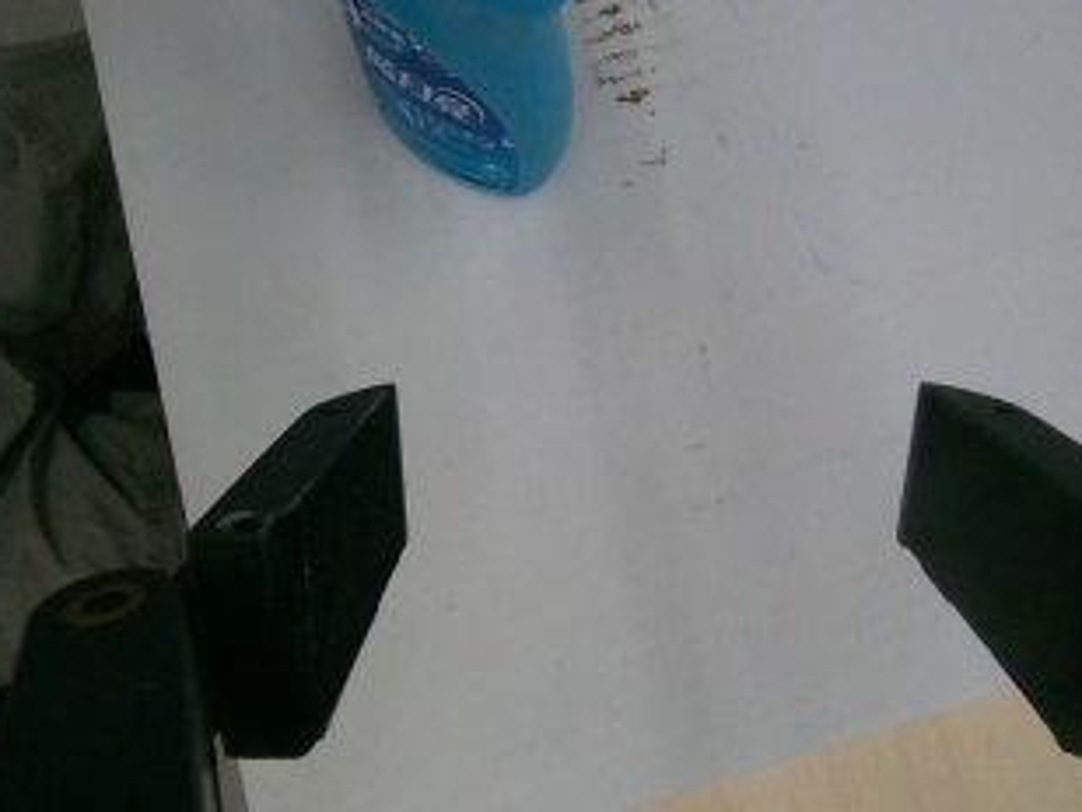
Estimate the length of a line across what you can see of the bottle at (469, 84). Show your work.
Real span ~ 7.6 cm
Edges: (372, 84), (569, 84)
Span in pixels = 569 - 372 = 197 px
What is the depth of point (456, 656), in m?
0.325
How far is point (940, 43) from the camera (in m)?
0.375
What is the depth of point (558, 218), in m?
0.350
